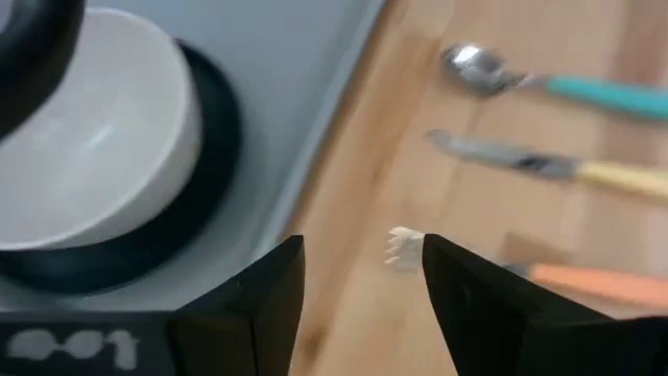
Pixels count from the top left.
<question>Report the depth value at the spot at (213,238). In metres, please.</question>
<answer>I'd estimate 0.236 m.</answer>
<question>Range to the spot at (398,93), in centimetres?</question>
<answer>About 27.1 cm.</answer>
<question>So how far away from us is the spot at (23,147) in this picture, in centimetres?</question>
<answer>Close to 21.8 cm.</answer>
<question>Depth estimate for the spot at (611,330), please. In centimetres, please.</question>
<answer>4.2 cm from the camera.</answer>
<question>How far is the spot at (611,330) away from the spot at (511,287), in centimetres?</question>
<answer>I get 2.7 cm.</answer>
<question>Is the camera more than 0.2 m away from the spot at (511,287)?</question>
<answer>no</answer>
